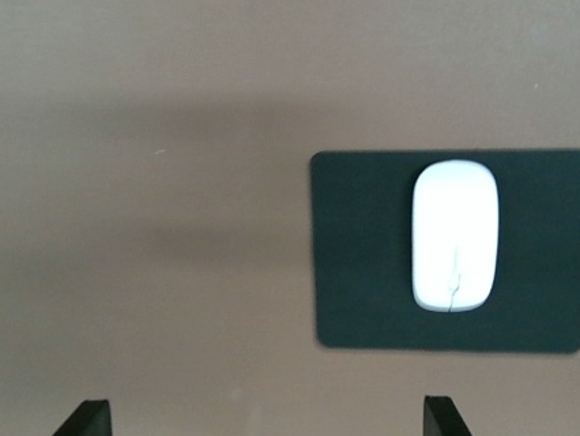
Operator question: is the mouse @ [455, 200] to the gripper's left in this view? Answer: No
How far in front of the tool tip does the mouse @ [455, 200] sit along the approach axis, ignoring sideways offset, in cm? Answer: 21.2 cm
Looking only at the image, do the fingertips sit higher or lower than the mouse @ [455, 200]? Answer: Lower
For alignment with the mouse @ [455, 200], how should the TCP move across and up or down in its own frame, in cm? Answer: Right: 11.6 cm, up: 4.9 cm
